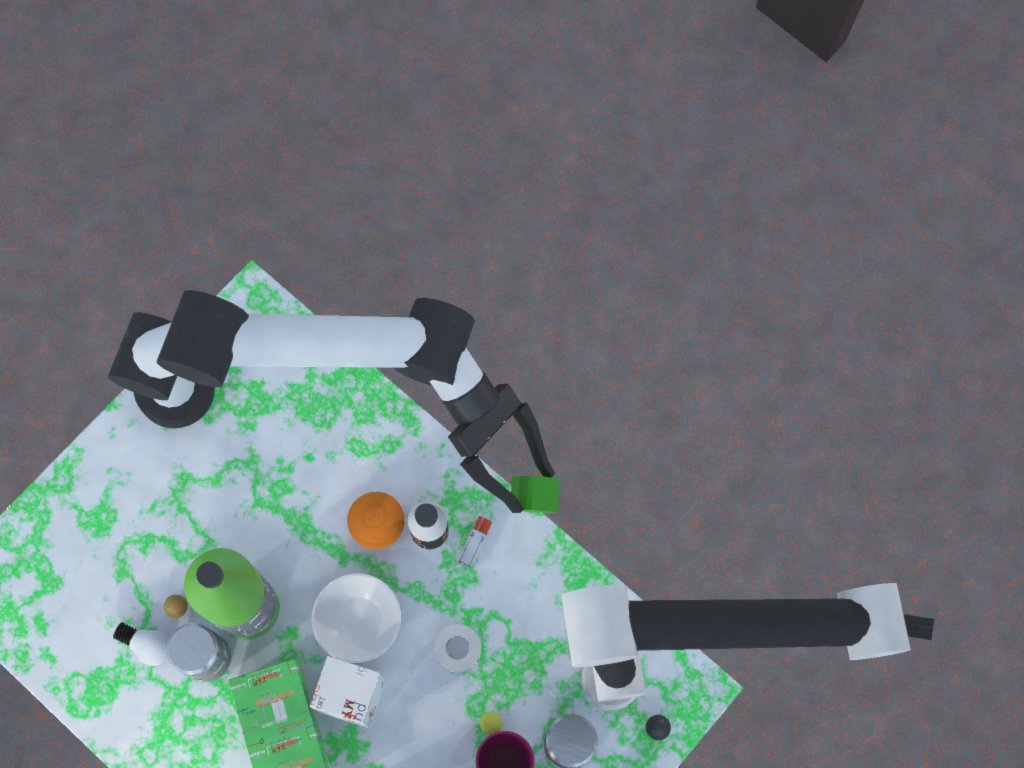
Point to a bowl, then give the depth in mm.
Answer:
(356, 618), 2210 mm

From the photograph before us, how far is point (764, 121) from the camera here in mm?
3398

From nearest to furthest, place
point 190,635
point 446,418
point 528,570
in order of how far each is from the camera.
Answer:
1. point 190,635
2. point 528,570
3. point 446,418

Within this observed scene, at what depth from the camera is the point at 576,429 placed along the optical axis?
3221 mm

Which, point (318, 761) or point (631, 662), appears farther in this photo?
point (318, 761)

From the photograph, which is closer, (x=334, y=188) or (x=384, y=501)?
(x=384, y=501)

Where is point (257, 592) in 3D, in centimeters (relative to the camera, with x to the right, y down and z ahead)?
(-31.6, 25.9, 201.3)

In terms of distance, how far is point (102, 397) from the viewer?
3228 millimetres

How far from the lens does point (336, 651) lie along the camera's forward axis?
2180mm

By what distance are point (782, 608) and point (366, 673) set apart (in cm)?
69.5

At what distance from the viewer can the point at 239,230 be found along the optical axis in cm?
332.3

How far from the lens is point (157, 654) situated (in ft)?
7.076

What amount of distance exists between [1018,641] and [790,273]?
848mm

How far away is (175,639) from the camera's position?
2083 millimetres

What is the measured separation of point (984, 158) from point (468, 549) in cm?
171.0

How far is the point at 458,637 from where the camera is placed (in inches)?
86.97

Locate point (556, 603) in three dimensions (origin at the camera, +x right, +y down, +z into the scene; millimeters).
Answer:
(61, 300, 2222)

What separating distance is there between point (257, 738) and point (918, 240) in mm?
1852
